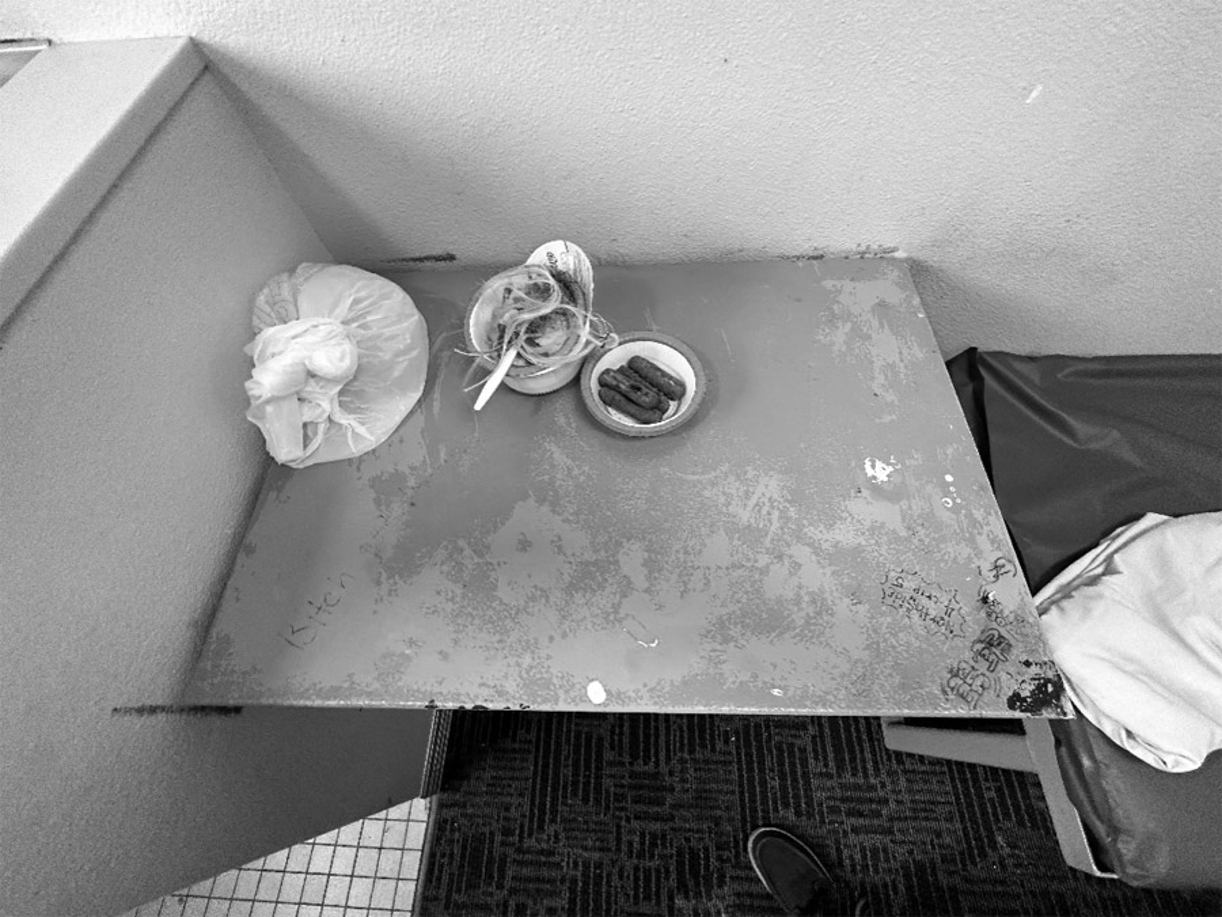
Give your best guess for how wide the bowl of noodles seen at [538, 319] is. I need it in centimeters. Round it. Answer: 15 cm
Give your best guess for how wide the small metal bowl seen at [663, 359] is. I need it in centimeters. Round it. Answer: 15 cm
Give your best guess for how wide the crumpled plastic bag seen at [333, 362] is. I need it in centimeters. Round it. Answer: 20 cm
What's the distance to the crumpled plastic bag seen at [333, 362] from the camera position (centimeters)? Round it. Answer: 86 cm
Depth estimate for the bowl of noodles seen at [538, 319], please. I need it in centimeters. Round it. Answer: 91 cm
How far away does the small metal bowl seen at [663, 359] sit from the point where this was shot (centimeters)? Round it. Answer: 94 cm
